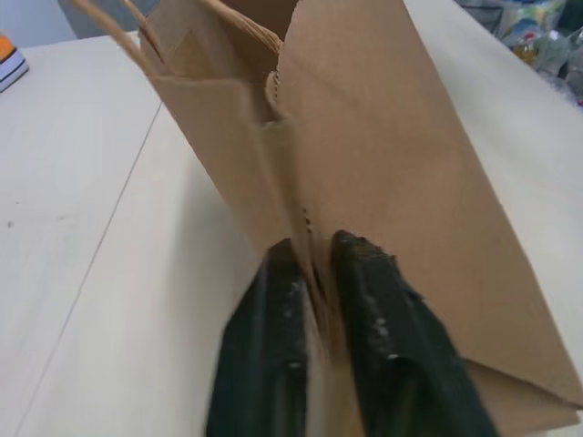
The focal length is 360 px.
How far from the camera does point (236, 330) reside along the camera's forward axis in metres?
0.067

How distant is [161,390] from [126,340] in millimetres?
41

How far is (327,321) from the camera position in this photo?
0.084 meters

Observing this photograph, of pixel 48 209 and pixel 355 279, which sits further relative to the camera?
pixel 48 209

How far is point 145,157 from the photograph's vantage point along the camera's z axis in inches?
13.20

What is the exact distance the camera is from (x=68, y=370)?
20.0 cm

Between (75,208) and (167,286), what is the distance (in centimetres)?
13.1

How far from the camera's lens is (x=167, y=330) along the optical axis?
8.25 inches

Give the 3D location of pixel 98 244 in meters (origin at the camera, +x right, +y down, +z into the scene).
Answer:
(-0.143, 0.017, 0.266)

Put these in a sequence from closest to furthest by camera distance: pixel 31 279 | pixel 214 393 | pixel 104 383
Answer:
1. pixel 214 393
2. pixel 104 383
3. pixel 31 279

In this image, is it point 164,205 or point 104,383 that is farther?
point 164,205

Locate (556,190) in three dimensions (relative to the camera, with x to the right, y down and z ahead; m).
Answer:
(0.176, -0.021, 0.240)

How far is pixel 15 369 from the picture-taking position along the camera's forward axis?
0.205 meters

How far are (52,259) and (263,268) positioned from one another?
0.251 meters

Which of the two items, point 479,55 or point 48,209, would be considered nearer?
point 48,209

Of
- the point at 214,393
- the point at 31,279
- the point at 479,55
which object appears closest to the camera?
the point at 214,393

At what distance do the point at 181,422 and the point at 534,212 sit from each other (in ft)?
0.770

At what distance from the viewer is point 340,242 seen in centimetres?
8.3

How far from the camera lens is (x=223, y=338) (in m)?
0.066

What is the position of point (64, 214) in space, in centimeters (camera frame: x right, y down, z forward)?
(-18.7, -0.6, 29.4)

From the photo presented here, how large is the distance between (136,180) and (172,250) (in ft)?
0.317

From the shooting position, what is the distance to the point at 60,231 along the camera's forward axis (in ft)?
0.921

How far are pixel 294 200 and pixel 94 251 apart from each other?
233 mm
